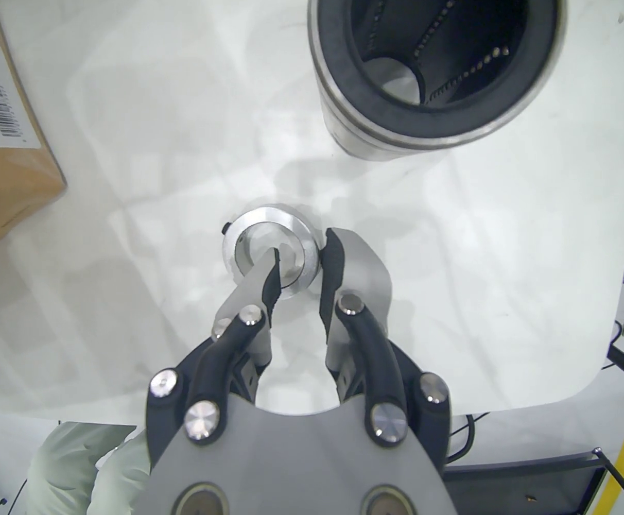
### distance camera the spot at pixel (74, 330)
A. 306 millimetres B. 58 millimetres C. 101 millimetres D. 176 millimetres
D

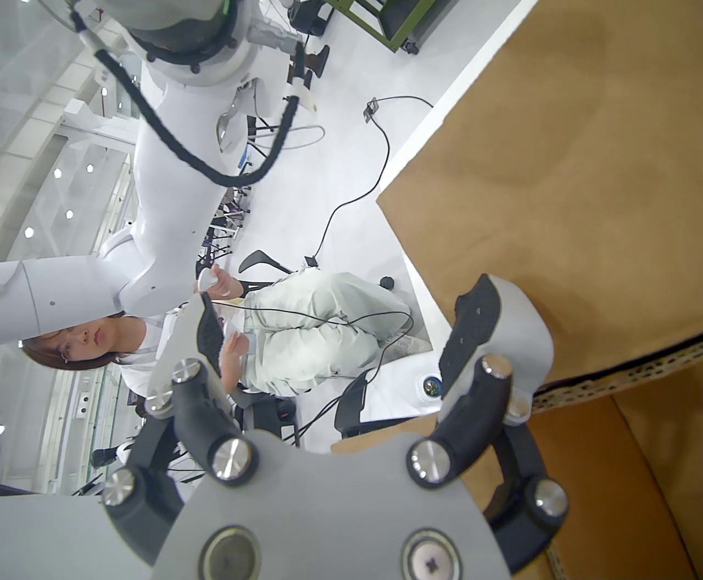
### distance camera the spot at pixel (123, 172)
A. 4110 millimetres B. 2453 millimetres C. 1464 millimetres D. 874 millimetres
A

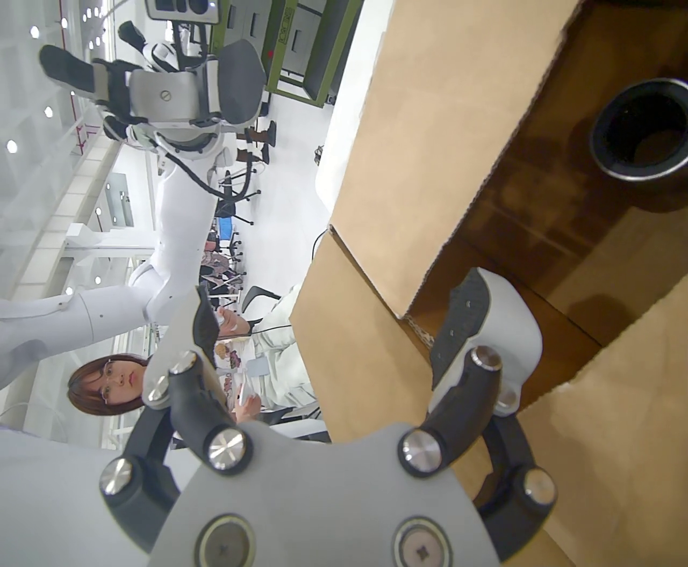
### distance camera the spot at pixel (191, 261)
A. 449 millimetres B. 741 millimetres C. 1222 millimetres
A

